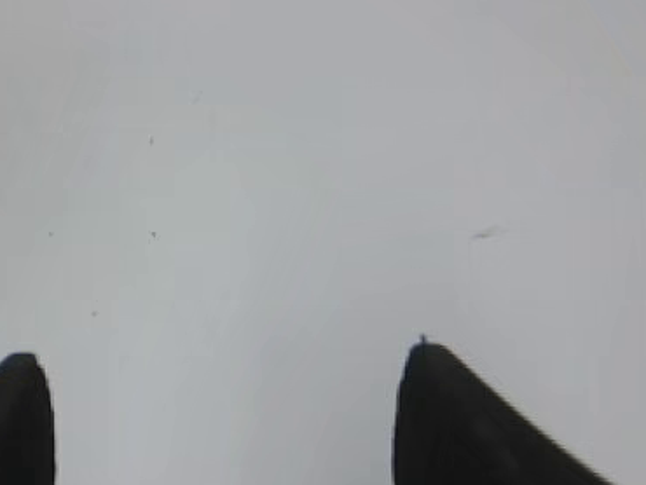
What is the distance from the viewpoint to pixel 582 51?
49.0 cm

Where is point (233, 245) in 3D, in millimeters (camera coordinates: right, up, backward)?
(-43, -1, -408)

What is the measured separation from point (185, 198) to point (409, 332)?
0.129 meters

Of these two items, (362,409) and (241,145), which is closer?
(362,409)

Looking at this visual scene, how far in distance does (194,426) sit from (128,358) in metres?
0.044

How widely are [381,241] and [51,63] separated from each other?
218mm

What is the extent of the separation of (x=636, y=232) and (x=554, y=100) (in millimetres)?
89

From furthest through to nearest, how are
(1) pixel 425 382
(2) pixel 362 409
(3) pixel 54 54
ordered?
(3) pixel 54 54, (2) pixel 362 409, (1) pixel 425 382

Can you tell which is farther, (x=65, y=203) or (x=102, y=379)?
(x=65, y=203)

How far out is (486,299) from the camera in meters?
0.395

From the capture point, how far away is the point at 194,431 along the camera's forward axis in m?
0.353

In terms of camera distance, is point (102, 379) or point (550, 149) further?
point (550, 149)

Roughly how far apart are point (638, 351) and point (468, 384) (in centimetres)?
30.1

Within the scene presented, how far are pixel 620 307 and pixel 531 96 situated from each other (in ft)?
0.430

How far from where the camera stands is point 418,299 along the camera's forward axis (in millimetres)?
394

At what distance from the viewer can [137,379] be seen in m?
0.366

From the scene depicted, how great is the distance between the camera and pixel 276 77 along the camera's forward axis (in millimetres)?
474

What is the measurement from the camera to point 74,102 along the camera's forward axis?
1.508 feet

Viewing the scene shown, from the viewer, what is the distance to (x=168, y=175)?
1.416 feet

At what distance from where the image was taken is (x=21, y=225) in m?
0.411

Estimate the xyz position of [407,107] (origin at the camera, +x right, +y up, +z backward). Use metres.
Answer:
(0.045, 0.072, -0.464)

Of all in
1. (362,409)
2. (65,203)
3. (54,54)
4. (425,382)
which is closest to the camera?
(425,382)

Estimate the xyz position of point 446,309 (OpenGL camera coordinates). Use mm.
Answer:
(55, -30, -392)
